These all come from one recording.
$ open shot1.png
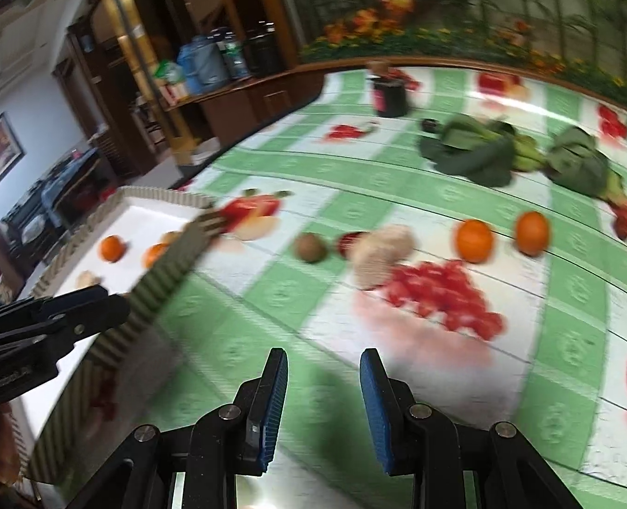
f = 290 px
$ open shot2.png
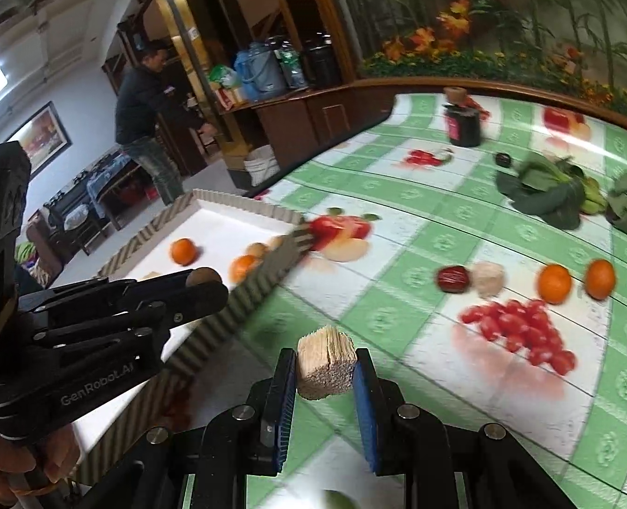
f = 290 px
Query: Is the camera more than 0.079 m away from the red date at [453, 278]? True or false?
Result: true
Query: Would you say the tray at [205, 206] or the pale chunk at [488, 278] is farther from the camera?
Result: the tray
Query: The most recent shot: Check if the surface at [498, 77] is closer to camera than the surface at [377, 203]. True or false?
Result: false
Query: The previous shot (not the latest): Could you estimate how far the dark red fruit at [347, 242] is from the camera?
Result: approx. 0.199 m
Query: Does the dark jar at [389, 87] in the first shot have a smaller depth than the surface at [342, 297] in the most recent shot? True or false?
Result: false
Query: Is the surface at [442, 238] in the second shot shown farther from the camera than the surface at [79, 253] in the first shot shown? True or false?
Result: false
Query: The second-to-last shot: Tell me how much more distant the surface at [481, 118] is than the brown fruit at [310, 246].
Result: approx. 0.140 m
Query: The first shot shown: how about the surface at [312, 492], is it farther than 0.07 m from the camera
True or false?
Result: true
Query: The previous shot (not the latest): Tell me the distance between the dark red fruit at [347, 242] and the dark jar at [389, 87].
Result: approx. 0.298 m
